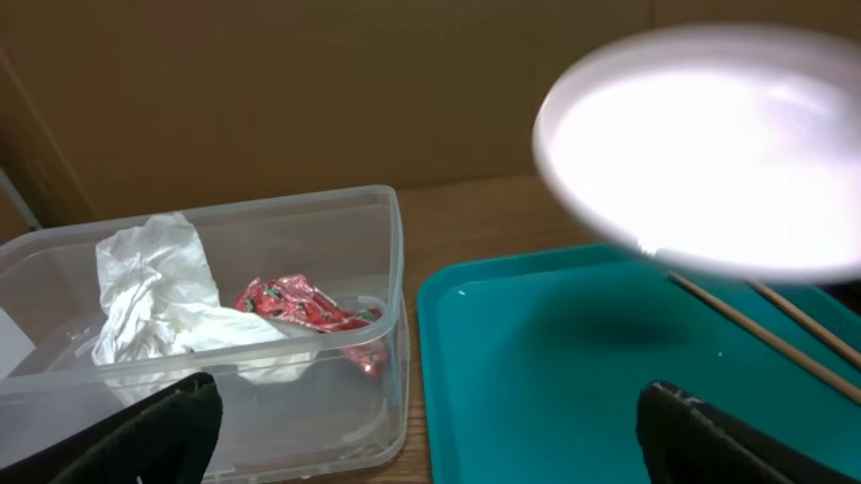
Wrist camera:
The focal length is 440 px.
Q1. how far till the fingertips are even with the red wrapper
A rough figure will do. Answer in a sentence.
A1. In the pointing direction, the distance still to close between the jaws and the red wrapper is 220 millimetres.

Q2. lateral offset of the red wrapper from the gripper fingers? A rough figure will do. Answer in a sentence.
A2. The left/right gap between the gripper fingers and the red wrapper measures 115 millimetres left.

